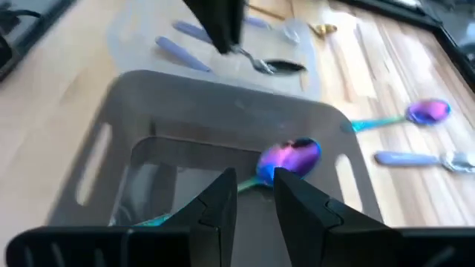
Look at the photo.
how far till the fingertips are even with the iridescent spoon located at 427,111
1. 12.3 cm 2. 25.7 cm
2.

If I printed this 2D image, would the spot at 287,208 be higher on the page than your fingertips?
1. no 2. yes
1.

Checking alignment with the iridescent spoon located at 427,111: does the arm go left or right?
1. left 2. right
2.

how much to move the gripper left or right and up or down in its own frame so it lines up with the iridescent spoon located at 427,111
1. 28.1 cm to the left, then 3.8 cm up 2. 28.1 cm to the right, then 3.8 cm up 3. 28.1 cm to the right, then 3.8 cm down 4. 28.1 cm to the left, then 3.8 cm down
3.

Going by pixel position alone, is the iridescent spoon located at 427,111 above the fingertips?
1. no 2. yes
2.

